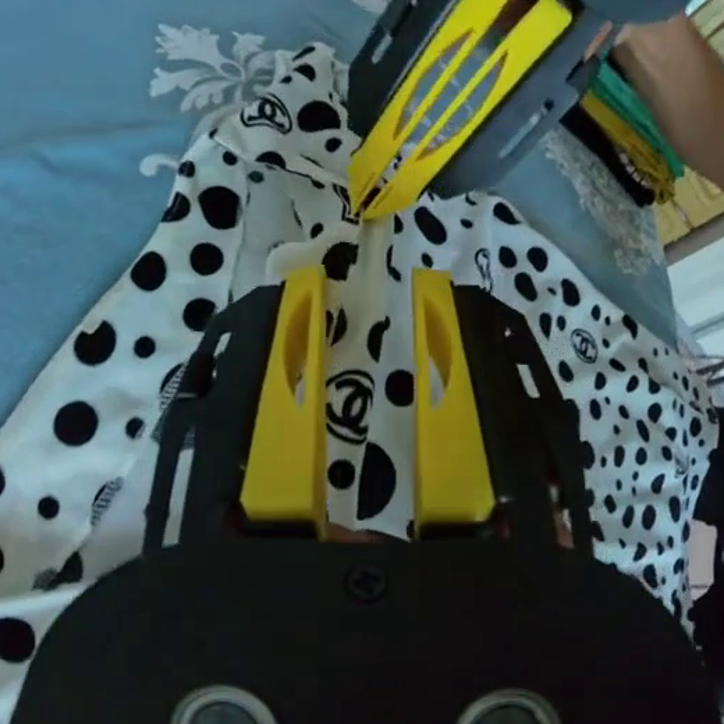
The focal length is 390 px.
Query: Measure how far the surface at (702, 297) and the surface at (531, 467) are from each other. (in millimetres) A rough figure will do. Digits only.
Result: 2422
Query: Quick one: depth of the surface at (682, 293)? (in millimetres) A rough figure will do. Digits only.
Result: 1679
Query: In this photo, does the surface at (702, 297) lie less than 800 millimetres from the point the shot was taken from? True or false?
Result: false
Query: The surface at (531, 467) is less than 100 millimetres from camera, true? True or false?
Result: true
